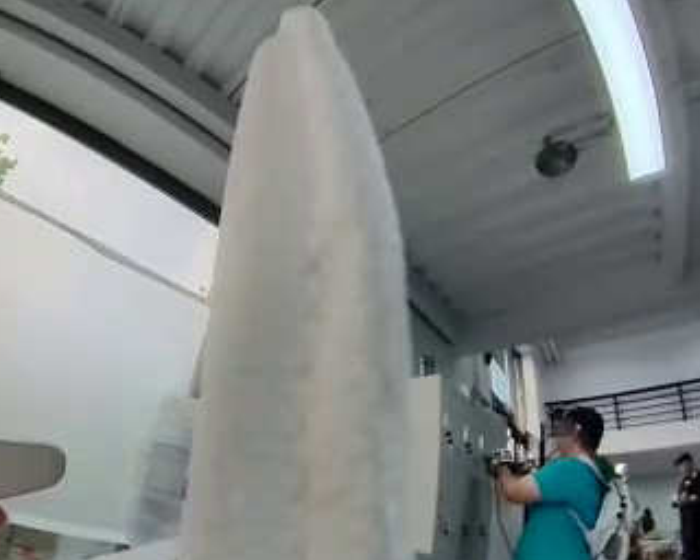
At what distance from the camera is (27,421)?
0.745m

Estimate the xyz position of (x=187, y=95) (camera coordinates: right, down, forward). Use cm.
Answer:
(-70.0, -90.3, 140.1)

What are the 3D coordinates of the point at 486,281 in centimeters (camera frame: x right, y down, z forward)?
(107.5, -1.8, 266.0)

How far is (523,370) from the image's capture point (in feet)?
23.517

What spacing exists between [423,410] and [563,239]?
1.558 m

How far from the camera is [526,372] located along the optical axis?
7.120m

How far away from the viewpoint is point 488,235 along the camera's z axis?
7.484 feet

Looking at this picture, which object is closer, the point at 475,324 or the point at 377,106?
the point at 377,106

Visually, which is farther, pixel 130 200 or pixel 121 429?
pixel 130 200

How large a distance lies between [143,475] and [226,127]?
1.558 meters

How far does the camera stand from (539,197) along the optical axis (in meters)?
1.990

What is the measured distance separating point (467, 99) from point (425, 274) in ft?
4.465

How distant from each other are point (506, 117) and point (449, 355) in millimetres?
2008

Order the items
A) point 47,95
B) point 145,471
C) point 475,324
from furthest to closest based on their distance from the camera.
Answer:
point 475,324 > point 47,95 > point 145,471

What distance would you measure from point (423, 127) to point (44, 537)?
2.850 metres

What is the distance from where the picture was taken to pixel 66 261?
108.8 cm

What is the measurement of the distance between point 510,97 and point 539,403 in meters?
7.356

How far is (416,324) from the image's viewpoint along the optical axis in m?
2.624

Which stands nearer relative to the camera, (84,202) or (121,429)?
(121,429)

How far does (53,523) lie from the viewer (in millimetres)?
656

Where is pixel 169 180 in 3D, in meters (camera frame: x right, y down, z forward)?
(-0.925, -0.577, 1.629)

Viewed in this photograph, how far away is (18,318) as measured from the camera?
2.810 ft

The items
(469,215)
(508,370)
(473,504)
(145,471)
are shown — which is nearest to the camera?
(145,471)
